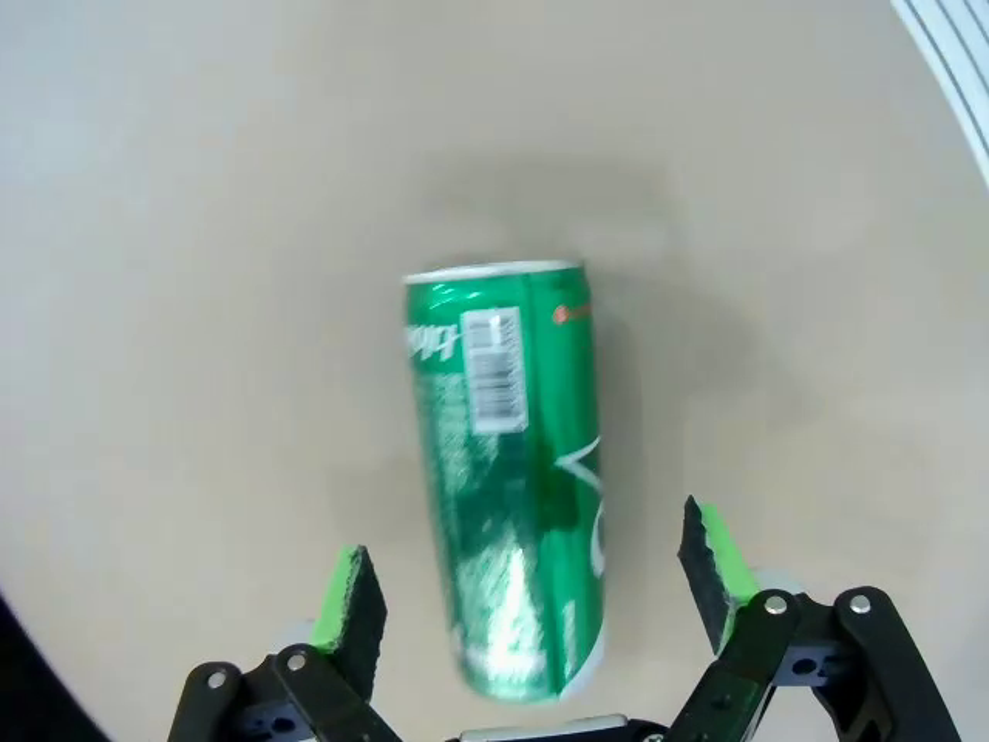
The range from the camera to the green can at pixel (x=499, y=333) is 13.2 centimetres.
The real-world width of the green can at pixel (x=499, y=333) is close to 4.7 centimetres.
